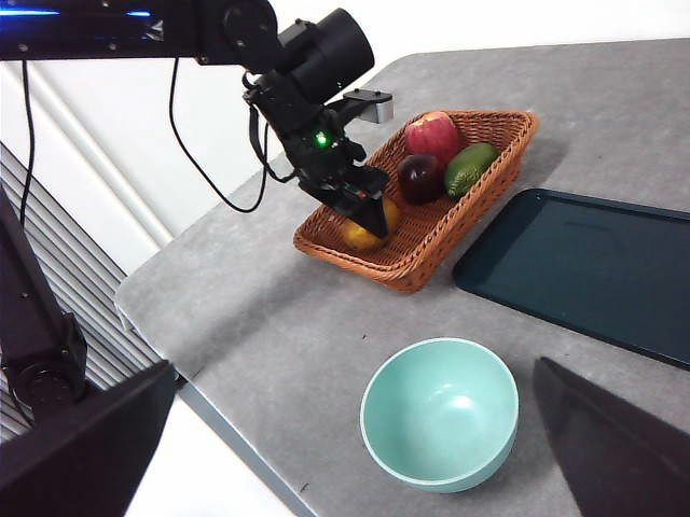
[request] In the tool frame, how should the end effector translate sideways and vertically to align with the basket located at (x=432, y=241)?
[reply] Right: 8.0 cm and down: 9.1 cm.
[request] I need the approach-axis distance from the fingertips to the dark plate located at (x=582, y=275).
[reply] 31.9 cm.
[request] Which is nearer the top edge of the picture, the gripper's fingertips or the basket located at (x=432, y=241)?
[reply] The basket located at (x=432, y=241).
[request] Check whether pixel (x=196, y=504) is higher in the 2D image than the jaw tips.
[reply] No.
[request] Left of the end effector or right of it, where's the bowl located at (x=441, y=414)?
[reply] Right.
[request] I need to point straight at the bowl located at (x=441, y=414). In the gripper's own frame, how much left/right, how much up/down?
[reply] Right: 7.2 cm and down: 19.5 cm.
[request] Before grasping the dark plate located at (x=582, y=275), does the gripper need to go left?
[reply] No.
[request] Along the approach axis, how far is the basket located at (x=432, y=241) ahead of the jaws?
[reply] 35.8 cm.
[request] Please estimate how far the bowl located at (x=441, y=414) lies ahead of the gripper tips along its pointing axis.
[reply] 22.4 cm.
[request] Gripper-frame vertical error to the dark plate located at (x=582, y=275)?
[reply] Down: 11.1 cm.
